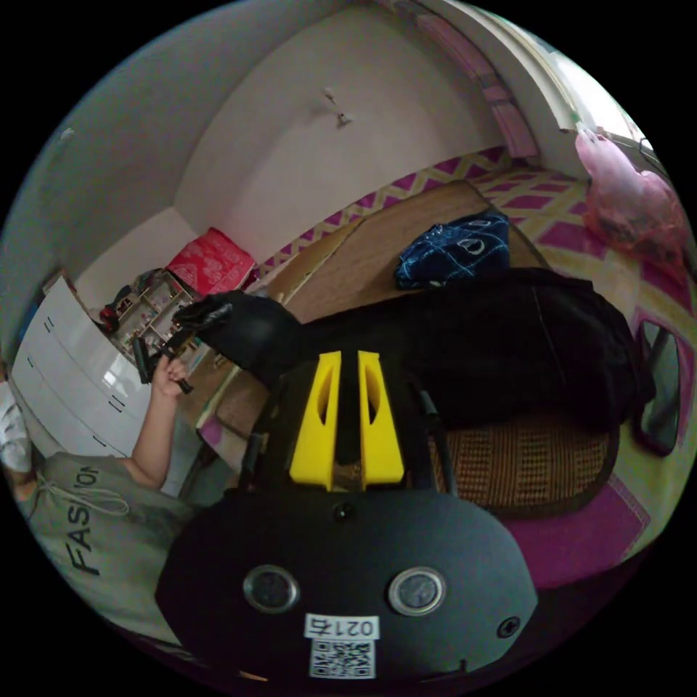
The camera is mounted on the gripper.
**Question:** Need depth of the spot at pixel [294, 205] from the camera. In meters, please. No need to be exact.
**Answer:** 2.0 m

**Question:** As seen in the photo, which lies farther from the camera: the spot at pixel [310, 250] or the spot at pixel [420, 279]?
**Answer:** The spot at pixel [310, 250]

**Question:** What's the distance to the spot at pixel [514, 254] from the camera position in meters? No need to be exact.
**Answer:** 0.4 m

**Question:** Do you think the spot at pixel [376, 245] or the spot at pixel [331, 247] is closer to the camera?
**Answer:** The spot at pixel [376, 245]

